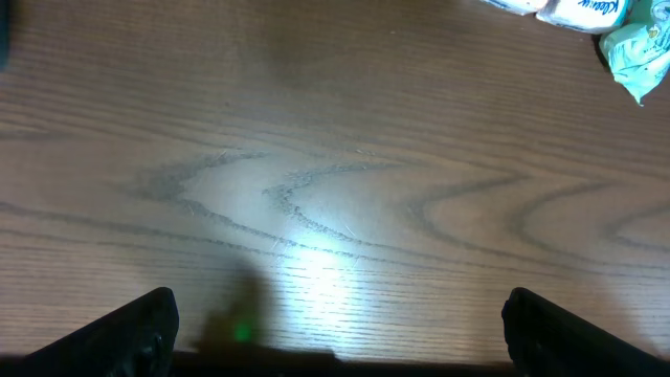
wrist-cam gripper alignment to the teal packet @ x=635, y=45 = Right: 0.22 m; up: 0.06 m.
the teal packet @ x=635, y=45 approach depth from fingertips = 0.20 m.
